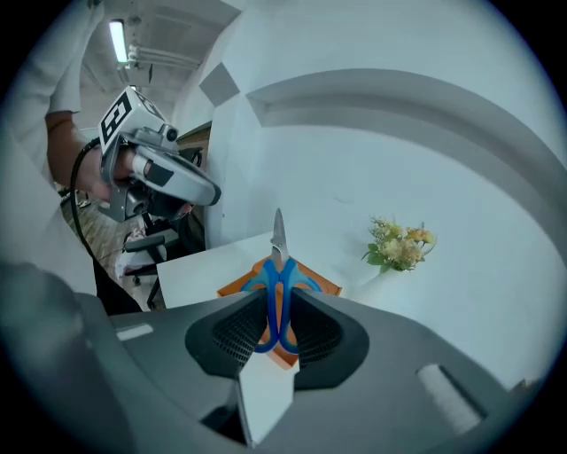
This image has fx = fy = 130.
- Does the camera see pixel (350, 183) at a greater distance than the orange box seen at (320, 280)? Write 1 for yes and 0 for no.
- 1
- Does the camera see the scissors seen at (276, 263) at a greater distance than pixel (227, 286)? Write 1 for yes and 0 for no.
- 0
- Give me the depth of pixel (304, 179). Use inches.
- about 23.8 in
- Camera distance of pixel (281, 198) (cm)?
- about 72.1 cm
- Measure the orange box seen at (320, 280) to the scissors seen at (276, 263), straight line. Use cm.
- about 32.1 cm
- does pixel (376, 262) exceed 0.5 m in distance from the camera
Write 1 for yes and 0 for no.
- 0
